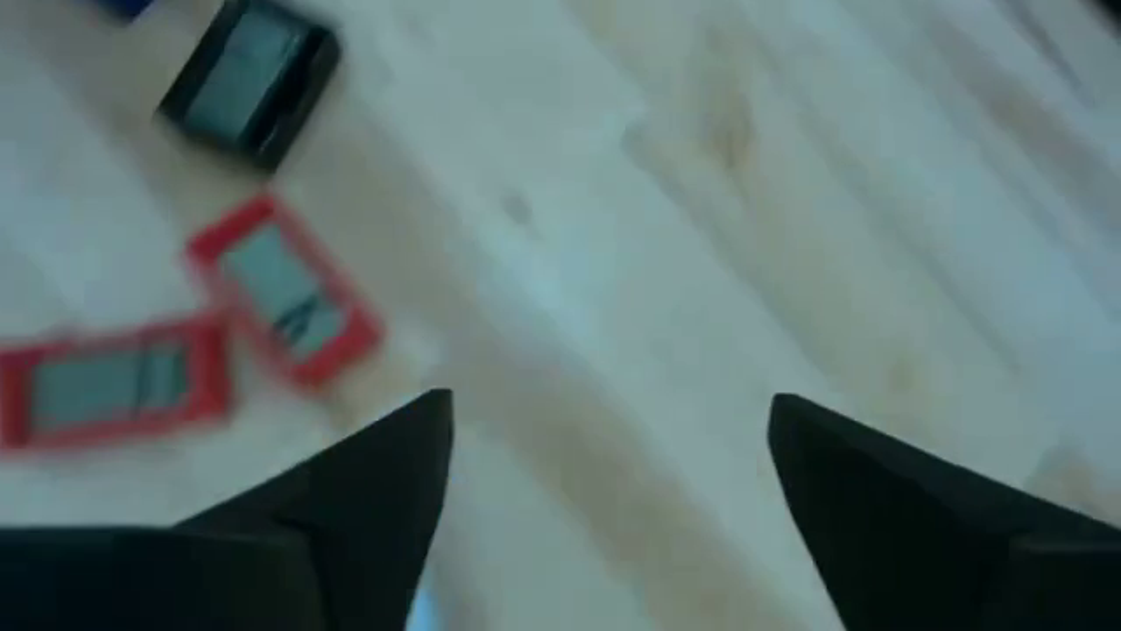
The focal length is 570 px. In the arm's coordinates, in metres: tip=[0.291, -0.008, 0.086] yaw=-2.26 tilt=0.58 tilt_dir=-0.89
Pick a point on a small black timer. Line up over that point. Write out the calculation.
Small black timer: pixel (247, 88)
Where the gripper would land: (555, 428)
Offset right in the image ≈ -0.114 m
Offset up in the image ≈ 0.118 m
Image right, in the arm's axes = (cos(yaw), sin(yaw)) = (cos(-2.26), sin(-2.26)) = (-0.636, -0.772)
Image up, in the arm's axes = (-sin(yaw), cos(yaw)) = (0.772, -0.636)
Move = offset right * image right + offset up * image up = -0.114 * (-0.636, -0.772) + 0.118 * (0.772, -0.636) = (0.164, 0.013) m
Goal = tip + move = (0.291, -0.008) + (0.164, 0.013) = (0.455, 0.005) m
Distance to move = sqrt(0.164^2 + 0.013^2) = 0.165 m
Lined up already (within 0.02 m)? 0.165 >= 0.02, so no
